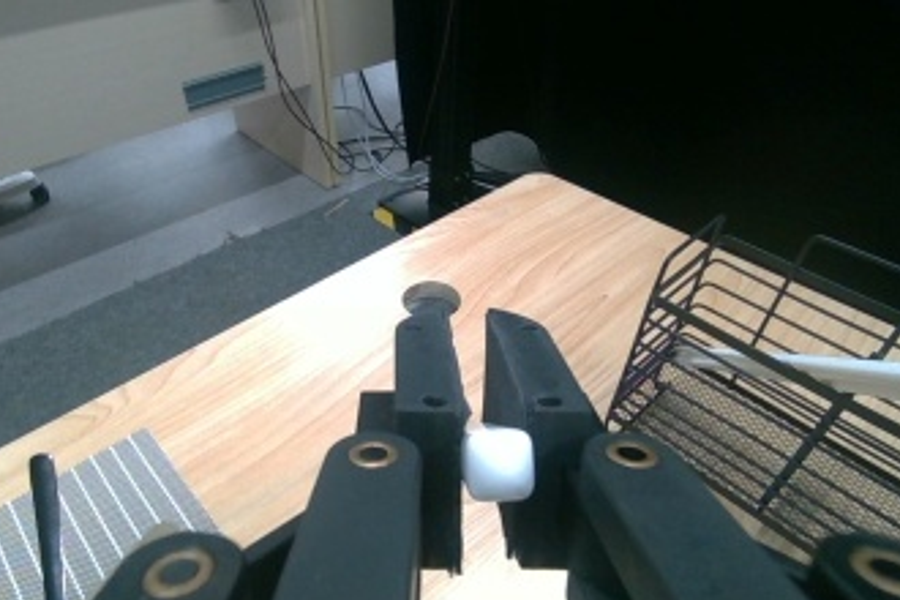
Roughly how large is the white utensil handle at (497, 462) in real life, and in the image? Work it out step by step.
Real size ≈ 1.0 cm
Edge pixels: (497, 426), (497, 503)
Size in the image = 503 − 426 = 77 px
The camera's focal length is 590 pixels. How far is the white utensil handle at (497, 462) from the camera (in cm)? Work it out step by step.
Distance = focal length × real size / size in the image = 590 × 1.0 / 77 = 7.7 cm
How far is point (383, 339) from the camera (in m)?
0.47
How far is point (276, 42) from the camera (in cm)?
147.2
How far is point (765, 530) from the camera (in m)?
0.35
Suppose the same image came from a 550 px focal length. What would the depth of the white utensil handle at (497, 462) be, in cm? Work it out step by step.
Distance = focal length × real size / size in the image = 550 × 1.0 / 77 = 7.1 cm
